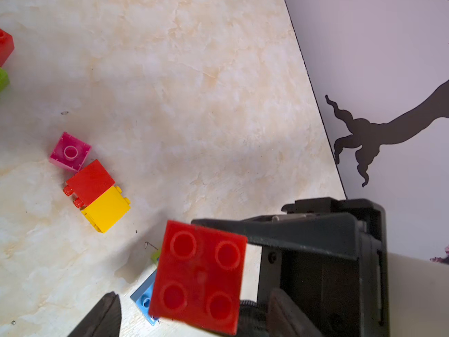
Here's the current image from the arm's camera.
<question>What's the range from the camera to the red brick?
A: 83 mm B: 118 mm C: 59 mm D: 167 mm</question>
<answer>A</answer>
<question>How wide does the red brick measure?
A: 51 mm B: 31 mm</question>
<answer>B</answer>
